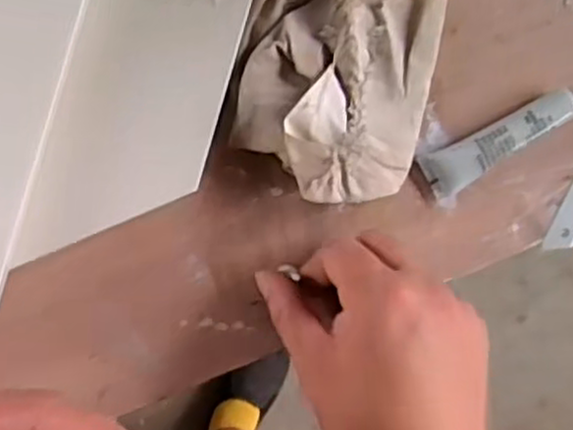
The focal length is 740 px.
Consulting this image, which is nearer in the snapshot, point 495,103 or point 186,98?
point 186,98

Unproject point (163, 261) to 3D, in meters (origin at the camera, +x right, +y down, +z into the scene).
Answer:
(-0.067, 0.025, 0.393)

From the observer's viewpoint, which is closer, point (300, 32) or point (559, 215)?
point (300, 32)

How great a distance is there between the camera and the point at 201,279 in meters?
0.40

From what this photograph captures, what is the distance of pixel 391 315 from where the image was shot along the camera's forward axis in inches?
13.05

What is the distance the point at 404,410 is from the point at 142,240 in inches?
6.27

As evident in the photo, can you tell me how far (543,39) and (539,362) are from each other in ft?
2.96

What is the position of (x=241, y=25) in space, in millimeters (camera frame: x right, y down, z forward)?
(-23, -96, 375)

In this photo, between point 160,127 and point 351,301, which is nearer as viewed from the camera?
point 351,301

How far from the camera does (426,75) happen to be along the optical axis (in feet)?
1.32

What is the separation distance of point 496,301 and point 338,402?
90.5 cm

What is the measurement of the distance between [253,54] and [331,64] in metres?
0.04

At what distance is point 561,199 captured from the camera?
16.95 inches

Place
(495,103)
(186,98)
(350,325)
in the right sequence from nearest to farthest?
1. (350,325)
2. (186,98)
3. (495,103)

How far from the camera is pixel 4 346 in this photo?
36.7 centimetres

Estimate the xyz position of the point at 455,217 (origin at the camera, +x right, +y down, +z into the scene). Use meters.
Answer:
(0.094, 0.002, 0.421)

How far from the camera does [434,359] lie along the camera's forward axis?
0.34 metres

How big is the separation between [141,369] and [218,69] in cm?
16.7

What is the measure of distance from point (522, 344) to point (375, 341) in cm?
95.4

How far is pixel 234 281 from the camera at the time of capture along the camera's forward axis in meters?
0.40

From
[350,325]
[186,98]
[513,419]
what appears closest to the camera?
[350,325]

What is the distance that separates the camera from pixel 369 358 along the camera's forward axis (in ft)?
1.09

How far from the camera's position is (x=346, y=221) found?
1.352 ft
